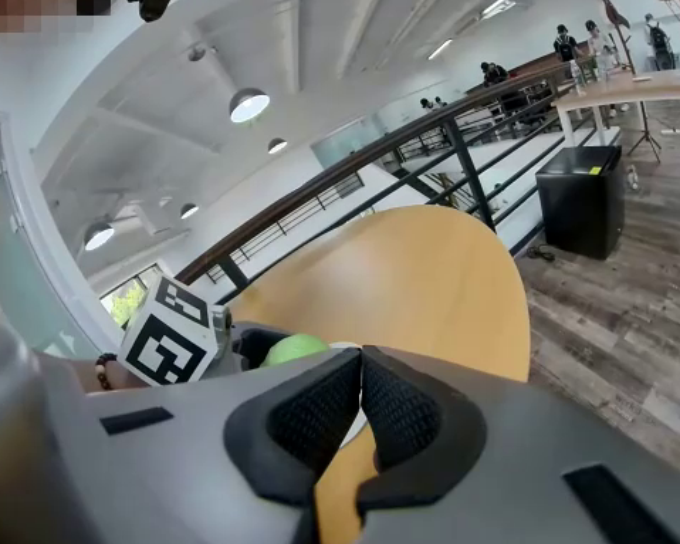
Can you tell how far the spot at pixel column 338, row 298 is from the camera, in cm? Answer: About 45 centimetres.
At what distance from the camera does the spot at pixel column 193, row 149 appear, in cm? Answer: 445 centimetres, roughly.
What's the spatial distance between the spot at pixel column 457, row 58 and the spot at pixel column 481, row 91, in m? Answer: 7.62 metres
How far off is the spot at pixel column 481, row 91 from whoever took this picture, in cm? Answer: Its depth is about 83 centimetres.
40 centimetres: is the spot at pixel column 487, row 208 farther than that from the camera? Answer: yes
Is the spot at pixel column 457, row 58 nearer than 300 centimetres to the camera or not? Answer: no
